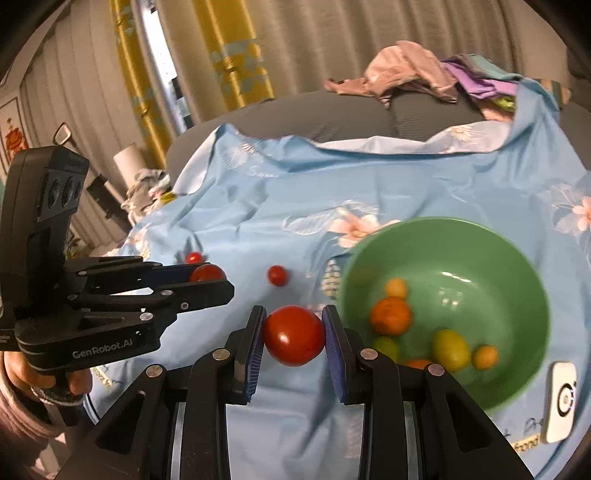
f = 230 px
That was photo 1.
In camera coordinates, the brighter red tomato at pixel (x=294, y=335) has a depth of 10.0 cm.
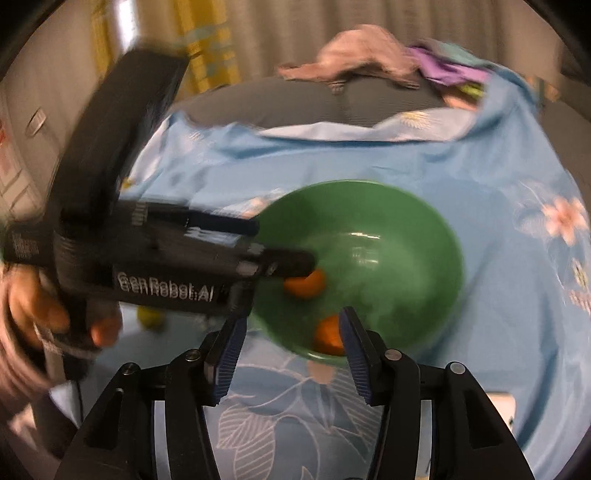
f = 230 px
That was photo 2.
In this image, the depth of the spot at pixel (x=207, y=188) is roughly 46.4 cm.
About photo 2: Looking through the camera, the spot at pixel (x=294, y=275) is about 13.1 cm away.
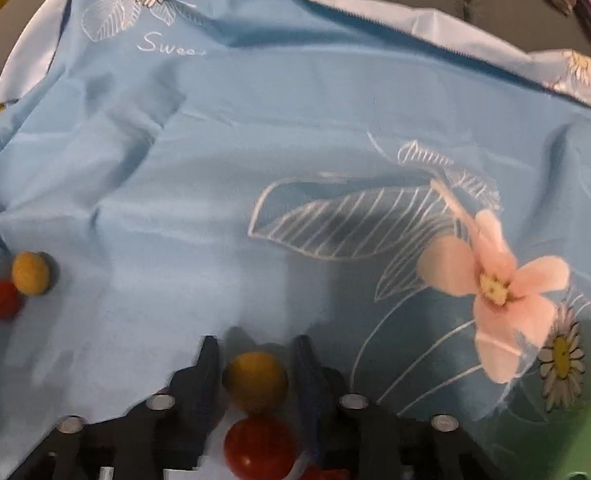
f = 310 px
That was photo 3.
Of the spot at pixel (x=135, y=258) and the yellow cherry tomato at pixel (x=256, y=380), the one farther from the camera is the spot at pixel (x=135, y=258).
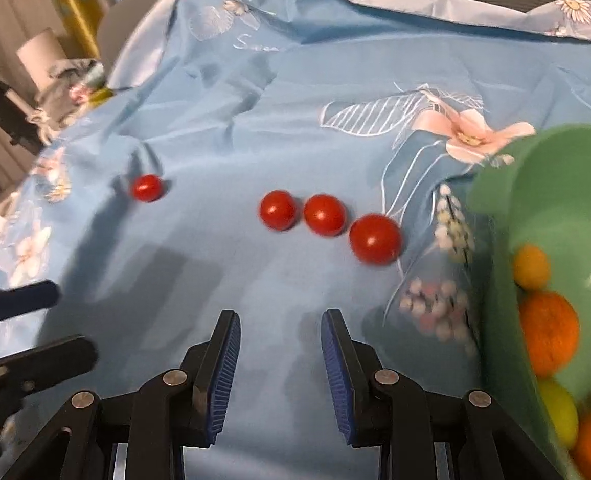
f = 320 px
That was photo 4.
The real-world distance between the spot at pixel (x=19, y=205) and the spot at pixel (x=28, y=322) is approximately 25.7 cm.
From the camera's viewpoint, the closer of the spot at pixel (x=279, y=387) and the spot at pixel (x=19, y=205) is the spot at pixel (x=279, y=387).
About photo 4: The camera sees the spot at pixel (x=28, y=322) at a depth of 22.4 cm.
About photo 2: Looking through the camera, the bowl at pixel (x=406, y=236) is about 23.7 cm away.
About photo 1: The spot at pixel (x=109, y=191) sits 105.6 cm from the camera.
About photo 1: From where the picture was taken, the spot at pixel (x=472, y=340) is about 16.8 cm away.
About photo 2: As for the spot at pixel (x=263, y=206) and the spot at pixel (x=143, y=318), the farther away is the spot at pixel (x=263, y=206).
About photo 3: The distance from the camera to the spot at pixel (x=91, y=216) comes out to 13.5 cm.
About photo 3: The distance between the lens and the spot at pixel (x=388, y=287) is 13.1 cm.
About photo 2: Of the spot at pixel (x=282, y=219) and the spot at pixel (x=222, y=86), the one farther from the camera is the spot at pixel (x=222, y=86).
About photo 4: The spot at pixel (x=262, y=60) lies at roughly 40.2 cm from the camera.
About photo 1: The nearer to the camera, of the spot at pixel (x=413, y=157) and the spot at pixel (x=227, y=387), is the spot at pixel (x=227, y=387).
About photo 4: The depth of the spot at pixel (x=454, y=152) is 18.2 cm.
